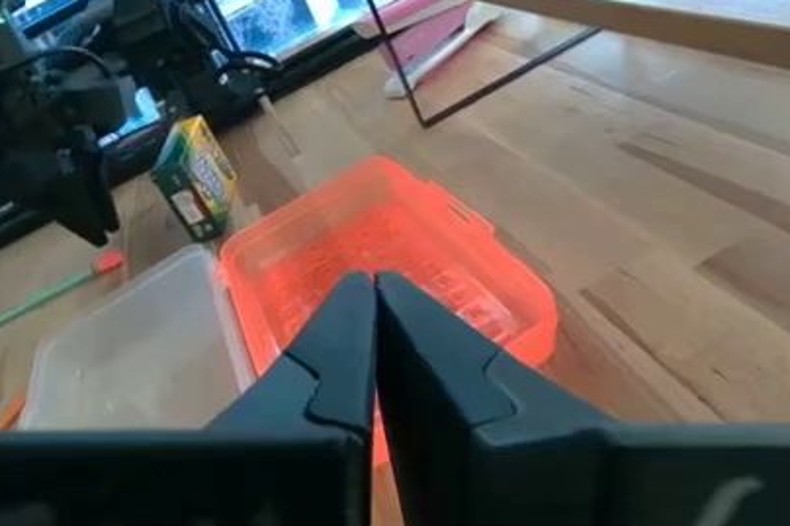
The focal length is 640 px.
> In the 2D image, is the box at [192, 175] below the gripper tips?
No.
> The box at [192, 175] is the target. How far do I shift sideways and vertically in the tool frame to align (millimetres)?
Move 113 millimetres to the left and 113 millimetres down.
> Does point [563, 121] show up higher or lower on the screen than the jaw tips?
In the frame, point [563, 121] appears higher than the jaw tips.
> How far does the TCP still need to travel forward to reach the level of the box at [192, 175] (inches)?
15 inches in the pointing direction.
